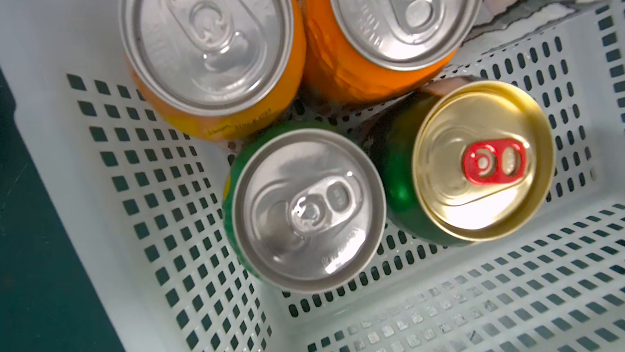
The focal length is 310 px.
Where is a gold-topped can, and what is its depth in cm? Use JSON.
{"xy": [460, 146], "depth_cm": 11.0}
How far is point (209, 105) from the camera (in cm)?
10.1
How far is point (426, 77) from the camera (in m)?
0.11
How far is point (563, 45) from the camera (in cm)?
21.5
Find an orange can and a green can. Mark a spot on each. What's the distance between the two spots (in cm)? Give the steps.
Orange can: pixel (209, 11), depth ≈ 9.7 cm
Green can: pixel (304, 199), depth ≈ 10.7 cm
Difference in the image plane ≈ 6.2 cm
Depth difference = 10.7 − 9.7 = 1.0 cm
Total distance = √(difference in the image plane² + depth difference²) = √(6.2² + 1.0²) = 6.3 cm
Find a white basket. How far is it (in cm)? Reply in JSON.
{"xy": [559, 324], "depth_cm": 16.6}
